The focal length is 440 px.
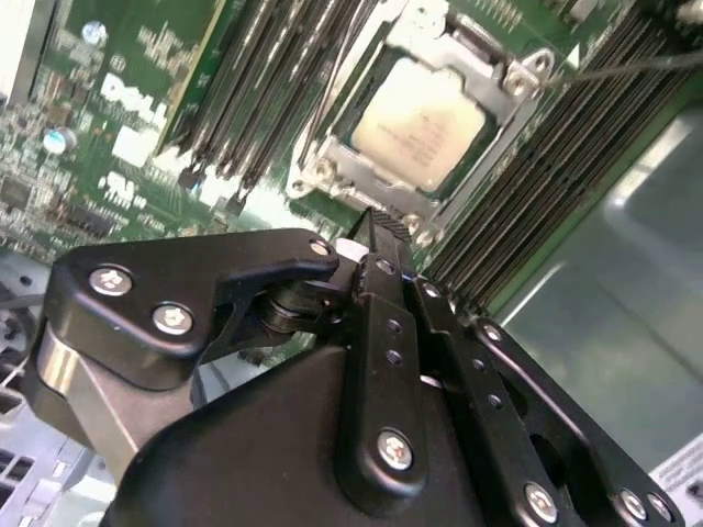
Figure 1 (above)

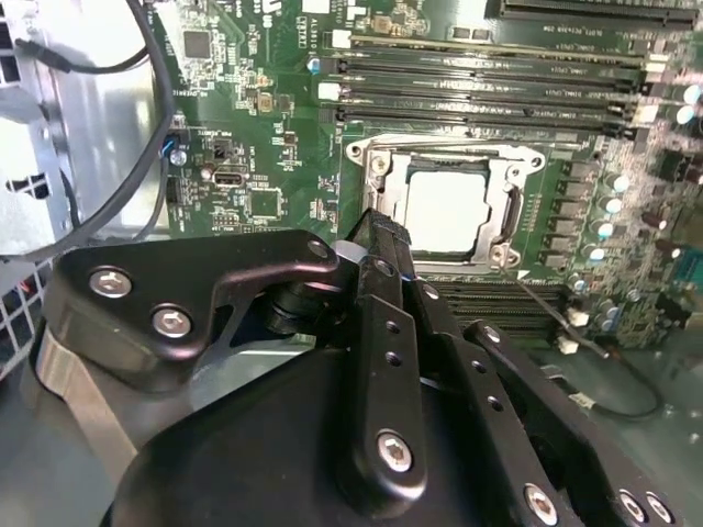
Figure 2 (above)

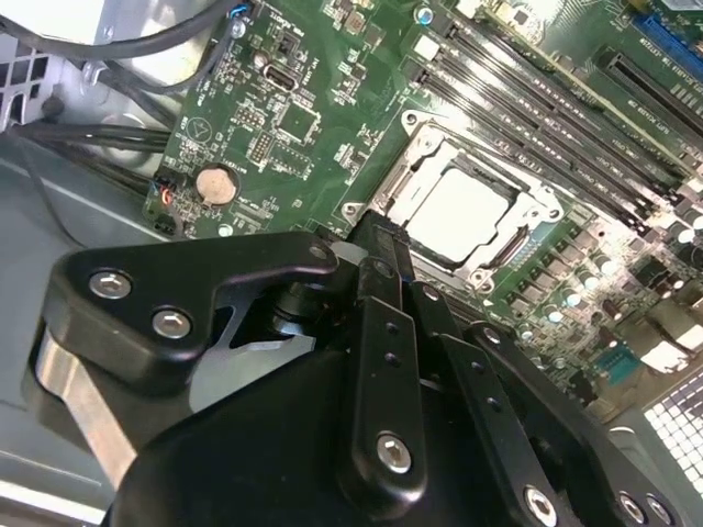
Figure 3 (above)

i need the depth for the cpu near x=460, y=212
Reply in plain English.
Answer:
The scene depth at the cpu near x=460, y=212 is 226 millimeters.
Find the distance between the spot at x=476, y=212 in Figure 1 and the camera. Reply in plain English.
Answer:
Measured from the camera, the spot at x=476, y=212 in Figure 1 is 197 millimeters away.
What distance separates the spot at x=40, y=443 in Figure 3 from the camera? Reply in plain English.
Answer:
As far as I can tell, the spot at x=40, y=443 in Figure 3 is 129 millimeters from the camera.
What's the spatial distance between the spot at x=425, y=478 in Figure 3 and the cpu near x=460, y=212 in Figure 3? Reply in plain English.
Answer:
Straight-line distance, the spot at x=425, y=478 in Figure 3 to the cpu near x=460, y=212 in Figure 3: 179 millimeters.
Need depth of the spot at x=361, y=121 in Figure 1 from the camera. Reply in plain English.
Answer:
The distance between the lens and the spot at x=361, y=121 in Figure 1 is 171 millimeters.
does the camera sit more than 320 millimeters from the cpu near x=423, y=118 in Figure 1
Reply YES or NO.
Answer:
NO.
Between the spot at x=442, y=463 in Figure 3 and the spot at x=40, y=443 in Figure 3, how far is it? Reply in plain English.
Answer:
In the real scene, the spot at x=40, y=443 in Figure 3 and the spot at x=442, y=463 in Figure 3 are separated by 123 millimeters, point to point.
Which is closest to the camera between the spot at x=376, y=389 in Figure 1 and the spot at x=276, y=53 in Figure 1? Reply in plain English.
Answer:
From the camera's viewpoint, the closer of the spot at x=376, y=389 in Figure 1 and the spot at x=276, y=53 in Figure 1 is the spot at x=376, y=389 in Figure 1.
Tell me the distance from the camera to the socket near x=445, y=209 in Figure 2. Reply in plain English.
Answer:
The estimated depth of the socket near x=445, y=209 in Figure 2 from the camera is 227 millimeters.
